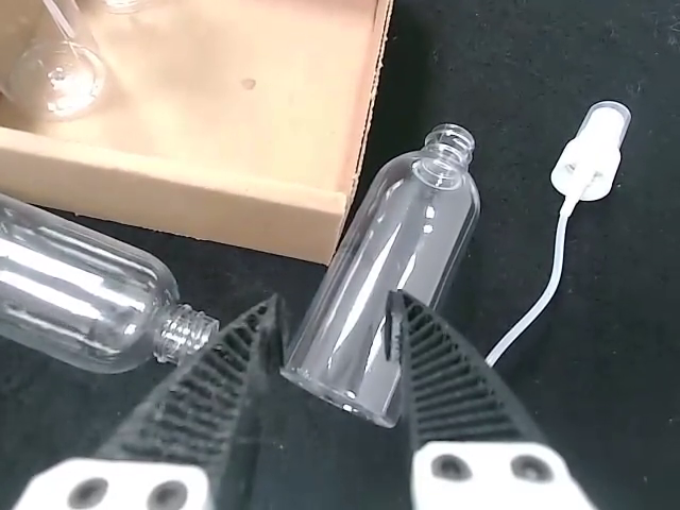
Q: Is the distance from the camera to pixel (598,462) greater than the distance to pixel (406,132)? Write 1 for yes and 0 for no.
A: 0
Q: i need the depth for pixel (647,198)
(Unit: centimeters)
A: 20.9
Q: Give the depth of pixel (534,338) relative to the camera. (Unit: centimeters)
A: 18.6
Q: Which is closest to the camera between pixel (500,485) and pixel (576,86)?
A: pixel (500,485)
